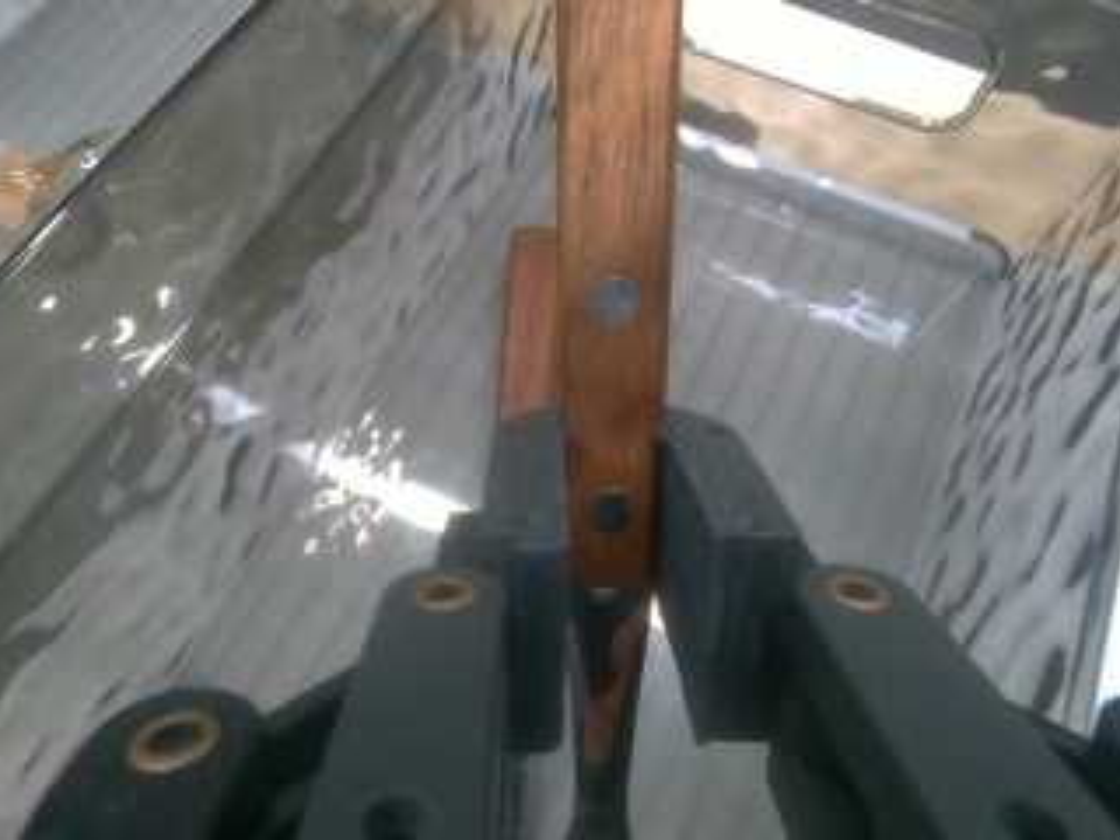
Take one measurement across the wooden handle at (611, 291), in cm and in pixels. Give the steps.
Real size ≈ 1.1 cm
Edge pixels: (562, 290), (671, 293)
Size in pixels = √((671 − 562)² + (293 − 290)²) = 109 px
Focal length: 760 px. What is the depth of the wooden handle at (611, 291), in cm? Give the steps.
Depth = focal length × real size / size in pixels = 760 × 1.1 / 109 = 7.7 cm
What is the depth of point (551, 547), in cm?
7.0
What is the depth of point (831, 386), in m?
0.212
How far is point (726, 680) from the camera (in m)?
0.074
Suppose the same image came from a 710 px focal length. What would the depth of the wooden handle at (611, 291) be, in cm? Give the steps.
Depth = focal length × real size / size in pixels = 710 × 1.1 / 109 = 7.2 cm
